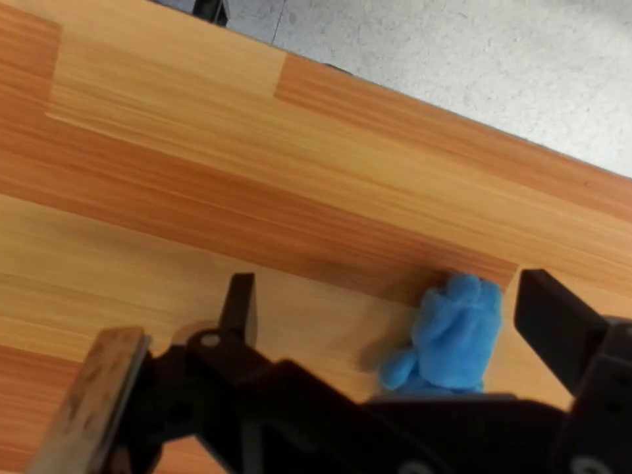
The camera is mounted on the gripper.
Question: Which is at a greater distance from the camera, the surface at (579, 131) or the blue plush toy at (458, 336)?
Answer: the surface at (579, 131)

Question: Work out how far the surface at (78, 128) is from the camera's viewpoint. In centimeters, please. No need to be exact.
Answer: 17 centimeters

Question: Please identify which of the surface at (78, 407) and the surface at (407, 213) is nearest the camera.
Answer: the surface at (78, 407)

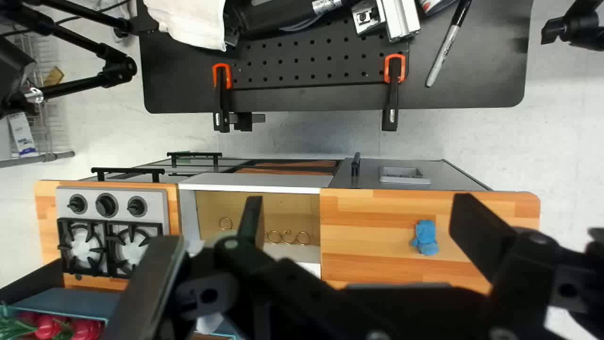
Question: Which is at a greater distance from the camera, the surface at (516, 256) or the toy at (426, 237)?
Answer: the toy at (426, 237)

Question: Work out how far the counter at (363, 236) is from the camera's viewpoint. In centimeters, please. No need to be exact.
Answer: 71 centimeters

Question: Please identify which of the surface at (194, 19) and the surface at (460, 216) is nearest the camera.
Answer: the surface at (460, 216)

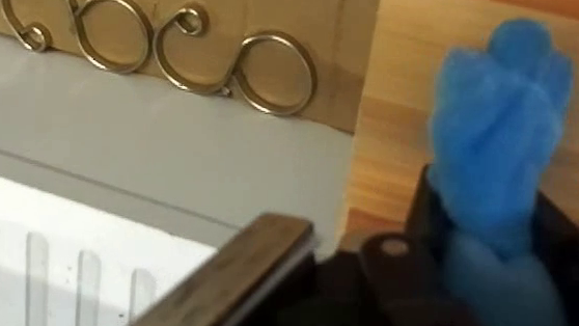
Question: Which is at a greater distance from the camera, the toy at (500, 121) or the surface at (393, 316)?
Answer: the toy at (500, 121)

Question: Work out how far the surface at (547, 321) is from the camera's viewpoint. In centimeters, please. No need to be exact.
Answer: 13 centimeters

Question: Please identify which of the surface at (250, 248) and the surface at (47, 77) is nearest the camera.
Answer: the surface at (250, 248)

